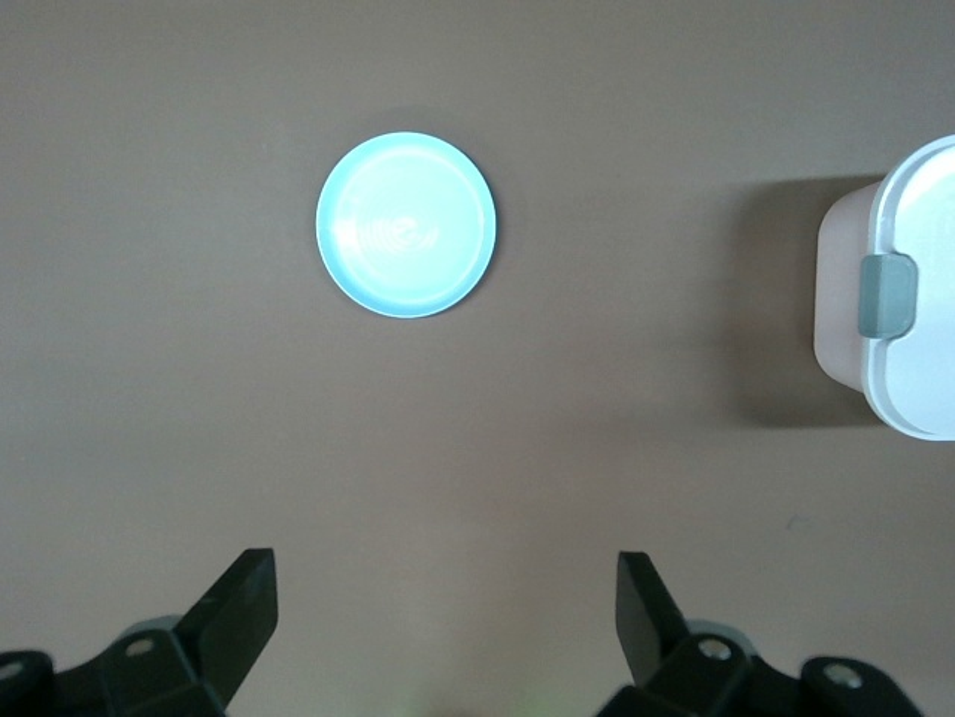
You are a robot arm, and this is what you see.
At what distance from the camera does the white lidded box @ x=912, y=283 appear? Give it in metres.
Close to 0.441 metres.

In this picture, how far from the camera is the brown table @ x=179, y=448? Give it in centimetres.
That's 65.5 centimetres.

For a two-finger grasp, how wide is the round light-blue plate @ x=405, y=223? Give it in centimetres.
18.6 centimetres, roughly.

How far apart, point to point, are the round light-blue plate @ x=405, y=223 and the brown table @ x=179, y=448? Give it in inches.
About 14.3 inches, straight-line.

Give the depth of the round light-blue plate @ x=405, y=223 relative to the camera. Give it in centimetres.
Roughly 59.9 centimetres from the viewpoint.

